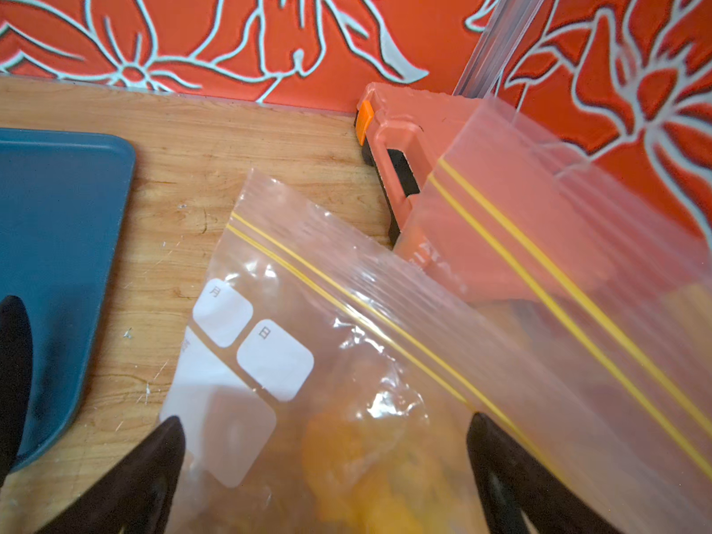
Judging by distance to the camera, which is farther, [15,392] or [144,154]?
[144,154]

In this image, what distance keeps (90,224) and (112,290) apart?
0.211 ft

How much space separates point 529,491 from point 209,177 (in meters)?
0.323

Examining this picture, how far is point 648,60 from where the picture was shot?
28.2 cm

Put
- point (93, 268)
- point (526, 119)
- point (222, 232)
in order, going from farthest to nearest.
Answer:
point (526, 119)
point (222, 232)
point (93, 268)

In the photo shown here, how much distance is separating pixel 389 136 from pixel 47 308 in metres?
0.329

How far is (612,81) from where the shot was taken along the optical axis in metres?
0.308

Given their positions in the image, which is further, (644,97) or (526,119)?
(526,119)

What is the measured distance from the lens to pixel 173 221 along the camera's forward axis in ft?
0.841

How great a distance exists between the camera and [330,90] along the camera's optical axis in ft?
1.514

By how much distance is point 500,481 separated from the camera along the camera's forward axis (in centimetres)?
8.8

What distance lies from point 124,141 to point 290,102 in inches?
9.92

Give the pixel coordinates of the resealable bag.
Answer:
(279,296)

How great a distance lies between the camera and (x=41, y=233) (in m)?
0.212

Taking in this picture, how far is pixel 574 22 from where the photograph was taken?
0.348 metres

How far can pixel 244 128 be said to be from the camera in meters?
0.354

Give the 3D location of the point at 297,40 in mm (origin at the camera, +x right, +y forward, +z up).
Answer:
(-84, 402, 293)

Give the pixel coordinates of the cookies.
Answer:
(367, 461)

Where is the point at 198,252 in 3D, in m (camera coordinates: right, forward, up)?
(-0.137, 0.247, 0.012)
